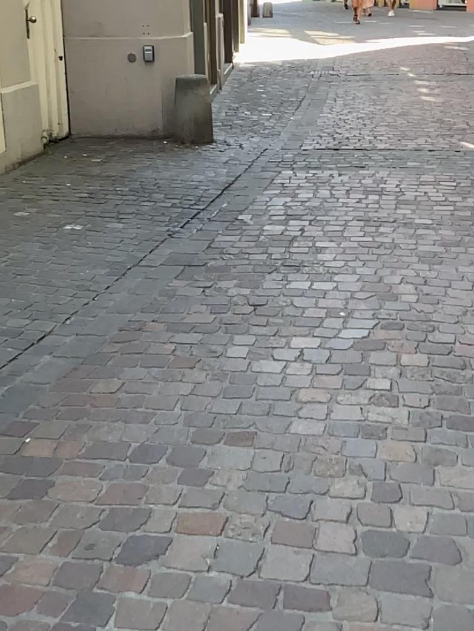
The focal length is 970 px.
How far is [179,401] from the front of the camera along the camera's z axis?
3155mm

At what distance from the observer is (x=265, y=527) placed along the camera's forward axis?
95.8 inches

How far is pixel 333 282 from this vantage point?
428 cm

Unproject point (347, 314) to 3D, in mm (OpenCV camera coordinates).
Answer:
(442, -4, 3883)

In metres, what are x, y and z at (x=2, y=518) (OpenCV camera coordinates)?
(-0.59, 0.51, 2.51)

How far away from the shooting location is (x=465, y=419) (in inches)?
117

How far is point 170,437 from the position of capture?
115 inches

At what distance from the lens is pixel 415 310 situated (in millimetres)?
3915

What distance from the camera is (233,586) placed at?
2212 millimetres

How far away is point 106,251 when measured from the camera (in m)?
4.81

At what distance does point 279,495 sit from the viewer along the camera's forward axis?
2.58 meters
